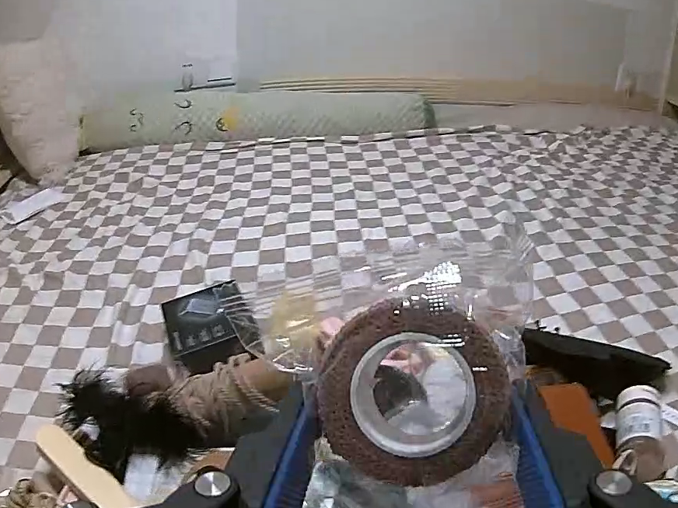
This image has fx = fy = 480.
1. For someone looking through this camera's viewfinder, is the pillow near x=26, y=76 on their right or left?
left
2. Would it be wrong to say the part of the pillow near x=26, y=76 is in the left half of the picture?
no
